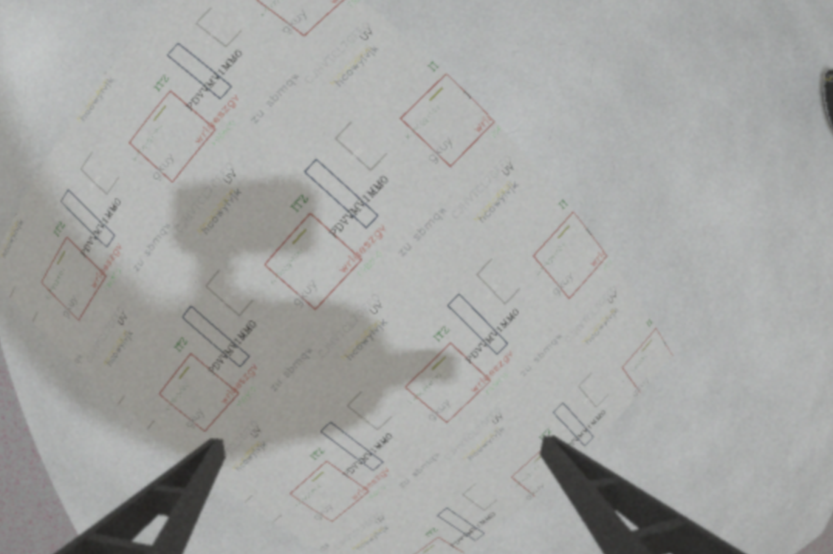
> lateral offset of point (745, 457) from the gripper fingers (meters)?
right by 0.28 m
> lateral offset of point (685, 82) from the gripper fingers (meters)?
right by 0.16 m
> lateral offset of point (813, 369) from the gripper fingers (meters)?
right by 0.35 m
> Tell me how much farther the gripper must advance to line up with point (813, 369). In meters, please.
0.10 m
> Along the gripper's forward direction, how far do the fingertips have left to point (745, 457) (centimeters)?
10 cm
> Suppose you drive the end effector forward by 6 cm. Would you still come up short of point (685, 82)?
yes
